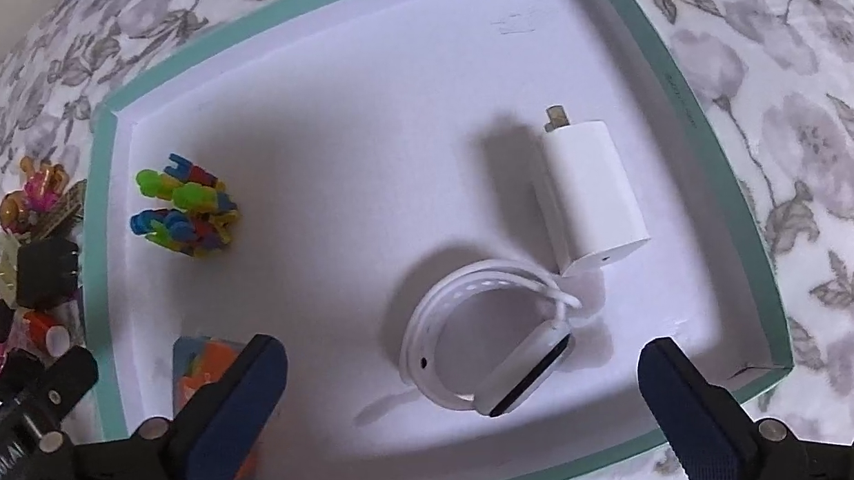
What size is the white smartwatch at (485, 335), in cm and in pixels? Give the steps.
True size ≈ 5.9 cm
Edges: (432, 401), (542, 268)
Size in the image = sqrt((542 - 432)^2 + (401 - 268)^2) = 173 px
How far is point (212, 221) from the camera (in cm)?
16.3
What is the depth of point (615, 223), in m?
0.120
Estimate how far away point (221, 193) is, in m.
0.164
